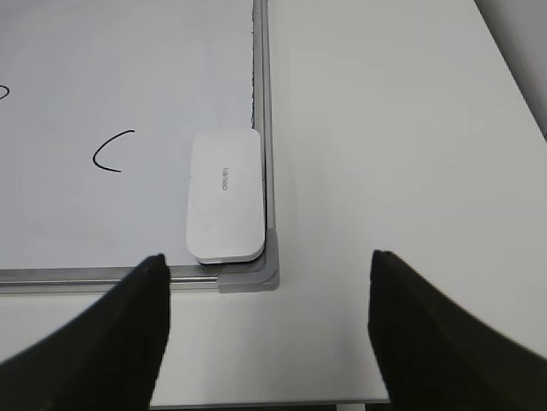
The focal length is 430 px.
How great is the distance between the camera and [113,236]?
0.382 meters

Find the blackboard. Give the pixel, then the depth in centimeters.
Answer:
(119,84), 49.3 centimeters

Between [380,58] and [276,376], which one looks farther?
[380,58]

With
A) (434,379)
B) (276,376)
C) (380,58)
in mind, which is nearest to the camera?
(434,379)

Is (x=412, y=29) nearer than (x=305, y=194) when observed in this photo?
No

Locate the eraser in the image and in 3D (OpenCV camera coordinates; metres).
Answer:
(224, 197), at (-0.043, -0.007, 0.381)

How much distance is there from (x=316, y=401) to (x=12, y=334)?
23.8 centimetres

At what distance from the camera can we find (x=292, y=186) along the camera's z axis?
0.421 meters

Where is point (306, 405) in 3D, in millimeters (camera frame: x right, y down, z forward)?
(24, 143, 317)

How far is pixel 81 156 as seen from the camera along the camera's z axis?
43.3 centimetres

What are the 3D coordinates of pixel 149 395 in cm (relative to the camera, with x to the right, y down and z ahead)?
(-3.0, 4.5, 10.6)

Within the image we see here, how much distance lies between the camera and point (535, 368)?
6.9 centimetres

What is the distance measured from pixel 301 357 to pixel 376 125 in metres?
0.259

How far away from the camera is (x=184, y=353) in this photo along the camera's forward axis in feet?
1.096

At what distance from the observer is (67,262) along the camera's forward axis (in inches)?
14.49

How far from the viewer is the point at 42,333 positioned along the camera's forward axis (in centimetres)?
34.2

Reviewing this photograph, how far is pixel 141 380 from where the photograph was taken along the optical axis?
0.099 meters

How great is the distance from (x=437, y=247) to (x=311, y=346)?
0.472 feet

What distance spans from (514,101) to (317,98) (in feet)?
0.730
